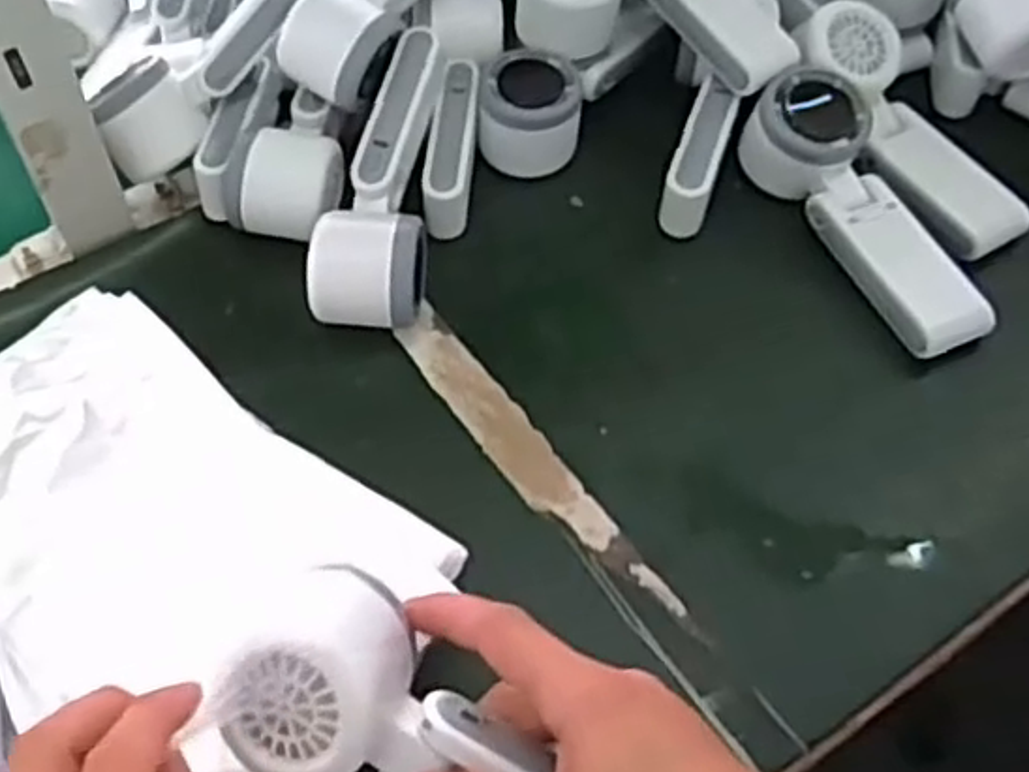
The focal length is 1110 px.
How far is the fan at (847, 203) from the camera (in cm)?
57.6
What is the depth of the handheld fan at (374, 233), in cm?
59.2
